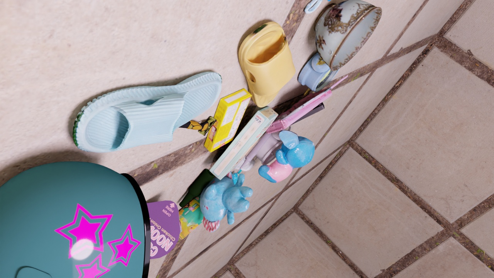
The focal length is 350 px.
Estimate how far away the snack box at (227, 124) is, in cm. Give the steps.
Opposite edges: (239, 89), (212, 151)
True size parallel to the image plane ≈ 14.8 cm
Apparent size = sqrt((239 - 212)^2 + (151 - 89)^2) = 68 px
Distance = focal length * true size / apparent size = 350 * 14.8 / 68 = 76.2 cm
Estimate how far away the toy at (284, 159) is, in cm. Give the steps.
Opposite edges: (300, 136), (274, 182)
True size parallel to the image plane ≈ 16.4 cm
Apparent size = sqrt((300 - 274)^2 + (182 - 136)^2) = 53 px
Distance = focal length * true size / apparent size = 350 * 16.4 / 53 = 108.3 cm
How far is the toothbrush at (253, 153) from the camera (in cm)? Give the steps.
Opposite edges: (271, 134), (238, 173)
True size parallel to the image plane ≈ 14.9 cm
Apparent size = sqrt((271 - 238)^2 + (173 - 134)^2) = 51 px
Distance = focal length * true size / apparent size = 350 * 14.9 / 51 = 102.3 cm
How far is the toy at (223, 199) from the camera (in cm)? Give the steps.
Opposite edges: (214, 178), (214, 231)
True size parallel to the image plane ≈ 14.0 cm
Apparent size = 231 - 178 = 53 px
Distance = focal length * true size / apparent size = 350 * 14.0 / 53 = 92.5 cm
